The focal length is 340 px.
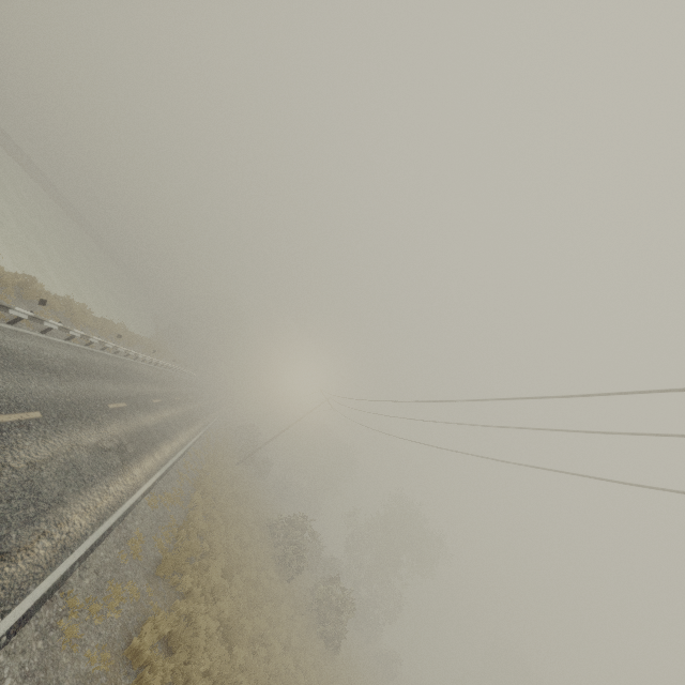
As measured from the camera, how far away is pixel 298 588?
2412 centimetres

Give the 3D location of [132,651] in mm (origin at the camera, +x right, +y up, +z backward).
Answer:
(-4543, -6670, -7398)

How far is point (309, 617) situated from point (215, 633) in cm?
1396

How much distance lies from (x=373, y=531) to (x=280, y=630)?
1076 inches

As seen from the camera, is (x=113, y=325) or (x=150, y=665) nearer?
(x=150, y=665)

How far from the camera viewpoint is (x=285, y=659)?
46.3 ft

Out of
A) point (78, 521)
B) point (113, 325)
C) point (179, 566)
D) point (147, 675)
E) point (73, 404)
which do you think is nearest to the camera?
point (147, 675)

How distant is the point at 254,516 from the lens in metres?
27.3

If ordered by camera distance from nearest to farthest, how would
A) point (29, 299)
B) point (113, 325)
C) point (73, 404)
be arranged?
point (73, 404) < point (29, 299) < point (113, 325)

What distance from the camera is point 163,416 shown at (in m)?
21.6

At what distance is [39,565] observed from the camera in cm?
664

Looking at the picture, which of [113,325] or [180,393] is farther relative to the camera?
[180,393]

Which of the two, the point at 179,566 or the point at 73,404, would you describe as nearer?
the point at 179,566

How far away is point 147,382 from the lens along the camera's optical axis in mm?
23719

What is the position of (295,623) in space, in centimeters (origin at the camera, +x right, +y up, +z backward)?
(-253, -1529, -1864)

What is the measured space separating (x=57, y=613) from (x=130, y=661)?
6.80 feet

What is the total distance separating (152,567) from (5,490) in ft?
17.2

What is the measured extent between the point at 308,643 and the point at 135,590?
43.2 ft

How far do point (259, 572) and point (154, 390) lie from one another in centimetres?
1380
